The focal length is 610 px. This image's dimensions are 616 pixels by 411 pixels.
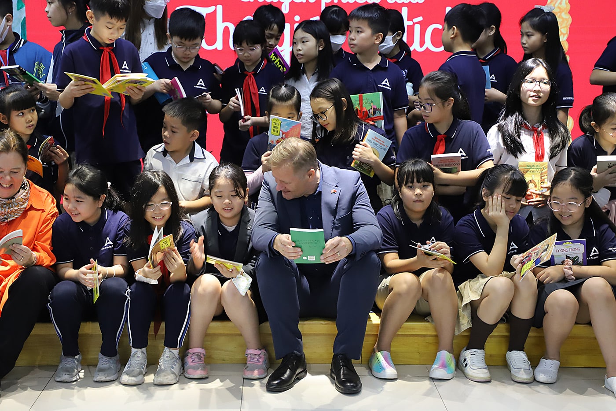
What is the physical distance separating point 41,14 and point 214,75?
2.04 m

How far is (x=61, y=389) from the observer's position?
9.65ft

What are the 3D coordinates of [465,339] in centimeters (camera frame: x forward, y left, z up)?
(326, -84, -71)

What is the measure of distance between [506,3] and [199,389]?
428 centimetres

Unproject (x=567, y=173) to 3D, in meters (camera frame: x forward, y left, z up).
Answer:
(3.22, -1.37, 0.17)

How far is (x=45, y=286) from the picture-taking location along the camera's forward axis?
3.02 metres

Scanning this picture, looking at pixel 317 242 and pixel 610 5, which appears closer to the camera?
pixel 317 242

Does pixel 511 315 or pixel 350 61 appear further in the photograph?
pixel 350 61

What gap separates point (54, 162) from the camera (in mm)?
3734

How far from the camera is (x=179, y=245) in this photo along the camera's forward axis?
3205 mm

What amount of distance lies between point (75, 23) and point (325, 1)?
2273 mm

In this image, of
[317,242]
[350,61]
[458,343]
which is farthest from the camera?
[350,61]

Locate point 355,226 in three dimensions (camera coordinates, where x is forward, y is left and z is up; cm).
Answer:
(306, -24, -10)

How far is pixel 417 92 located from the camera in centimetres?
462

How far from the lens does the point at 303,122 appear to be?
4203 mm

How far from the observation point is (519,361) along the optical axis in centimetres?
312

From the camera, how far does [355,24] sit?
13.4 feet

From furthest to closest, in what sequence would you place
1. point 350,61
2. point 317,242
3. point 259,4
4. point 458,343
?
point 259,4, point 350,61, point 458,343, point 317,242

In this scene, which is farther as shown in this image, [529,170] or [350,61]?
[350,61]

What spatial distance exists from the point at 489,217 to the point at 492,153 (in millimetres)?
623

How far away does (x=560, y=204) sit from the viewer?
3.21 meters

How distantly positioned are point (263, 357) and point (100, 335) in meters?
0.86

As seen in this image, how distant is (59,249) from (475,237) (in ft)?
7.11
